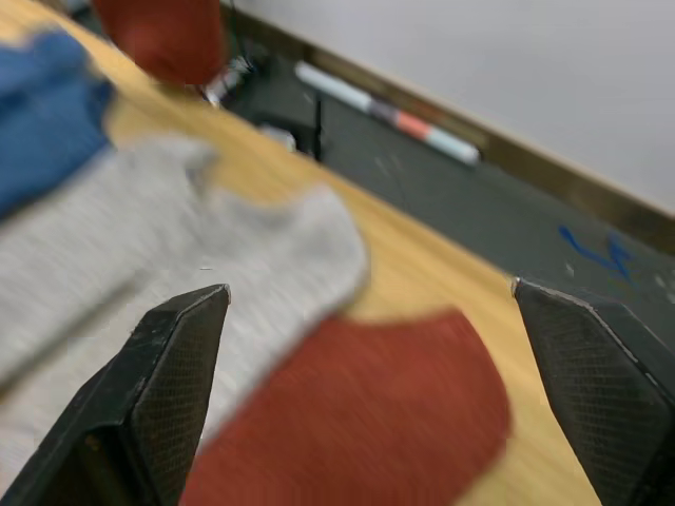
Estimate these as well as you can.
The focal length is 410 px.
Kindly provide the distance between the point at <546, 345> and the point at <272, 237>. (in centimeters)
Around 18 cm
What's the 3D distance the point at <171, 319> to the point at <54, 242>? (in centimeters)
Around 20 cm
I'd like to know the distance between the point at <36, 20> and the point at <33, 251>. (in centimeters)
Around 27 cm
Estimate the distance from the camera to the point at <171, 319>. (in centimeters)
Around 8 cm
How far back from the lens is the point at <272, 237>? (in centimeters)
Around 24 cm
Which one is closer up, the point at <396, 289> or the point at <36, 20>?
The point at <396, 289>
